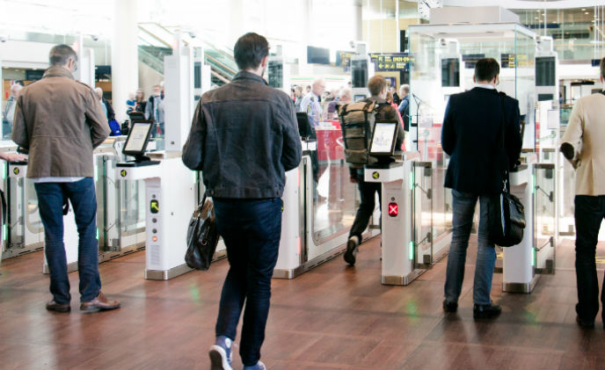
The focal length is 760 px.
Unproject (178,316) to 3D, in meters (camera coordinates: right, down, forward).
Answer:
(-0.75, 0.80, 4.59)

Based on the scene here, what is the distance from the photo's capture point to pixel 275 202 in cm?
323

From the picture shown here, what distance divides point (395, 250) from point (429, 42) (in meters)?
1.84

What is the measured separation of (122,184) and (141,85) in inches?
475

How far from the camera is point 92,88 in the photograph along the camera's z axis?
17.1ft

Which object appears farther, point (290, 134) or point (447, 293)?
point (447, 293)

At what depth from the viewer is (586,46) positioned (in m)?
27.4

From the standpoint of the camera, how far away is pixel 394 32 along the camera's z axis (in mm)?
25250

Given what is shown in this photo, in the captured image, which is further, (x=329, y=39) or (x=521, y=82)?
(x=329, y=39)

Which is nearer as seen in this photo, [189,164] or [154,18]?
[189,164]

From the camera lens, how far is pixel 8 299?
201 inches

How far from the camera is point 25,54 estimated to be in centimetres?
1597

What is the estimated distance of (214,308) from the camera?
188 inches

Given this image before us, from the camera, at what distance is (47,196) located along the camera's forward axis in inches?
179

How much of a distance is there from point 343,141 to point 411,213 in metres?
1.18

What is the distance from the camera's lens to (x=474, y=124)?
443cm

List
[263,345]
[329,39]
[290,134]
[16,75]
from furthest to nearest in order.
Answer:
[329,39] > [16,75] > [263,345] > [290,134]

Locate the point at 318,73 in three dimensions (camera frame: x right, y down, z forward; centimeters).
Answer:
(51, -352, 2395)

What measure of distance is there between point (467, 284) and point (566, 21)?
25760 mm

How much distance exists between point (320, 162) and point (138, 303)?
2.29 metres

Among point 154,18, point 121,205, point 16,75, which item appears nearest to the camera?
point 121,205

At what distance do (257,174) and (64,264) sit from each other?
2.11m

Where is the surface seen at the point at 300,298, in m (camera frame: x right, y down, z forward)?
(-0.01, 0.76, 5.07)
